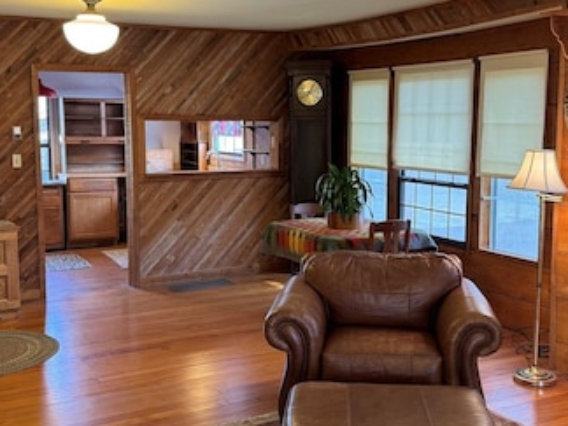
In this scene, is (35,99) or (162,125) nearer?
(35,99)

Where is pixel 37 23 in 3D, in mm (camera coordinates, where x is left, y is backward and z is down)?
(2169, -6350, -1672)

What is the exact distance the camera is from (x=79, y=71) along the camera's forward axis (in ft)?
21.4

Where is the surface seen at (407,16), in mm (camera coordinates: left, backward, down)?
(-1003, -5761, -1593)

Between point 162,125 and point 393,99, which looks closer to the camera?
point 393,99

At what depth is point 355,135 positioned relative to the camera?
7.29m

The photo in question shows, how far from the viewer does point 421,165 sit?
6.36 meters

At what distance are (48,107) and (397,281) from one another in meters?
6.76

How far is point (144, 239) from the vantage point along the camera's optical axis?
7110mm

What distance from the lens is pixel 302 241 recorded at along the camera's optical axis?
18.6ft

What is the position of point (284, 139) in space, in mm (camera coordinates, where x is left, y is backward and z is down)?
(-12, -7604, -784)

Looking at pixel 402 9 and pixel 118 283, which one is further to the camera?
pixel 118 283

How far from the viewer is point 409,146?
6497 millimetres

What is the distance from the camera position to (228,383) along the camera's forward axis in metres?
4.44

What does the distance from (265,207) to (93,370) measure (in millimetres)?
3287

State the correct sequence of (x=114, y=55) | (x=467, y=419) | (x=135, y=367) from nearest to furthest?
1. (x=467, y=419)
2. (x=135, y=367)
3. (x=114, y=55)

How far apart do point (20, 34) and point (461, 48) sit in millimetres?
3802

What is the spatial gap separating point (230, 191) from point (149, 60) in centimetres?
155

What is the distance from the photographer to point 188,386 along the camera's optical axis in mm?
4383

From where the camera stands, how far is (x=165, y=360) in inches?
192

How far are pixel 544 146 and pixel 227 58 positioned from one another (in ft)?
11.2

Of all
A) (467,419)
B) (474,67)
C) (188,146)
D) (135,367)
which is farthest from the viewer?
(188,146)

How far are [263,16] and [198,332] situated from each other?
277 centimetres
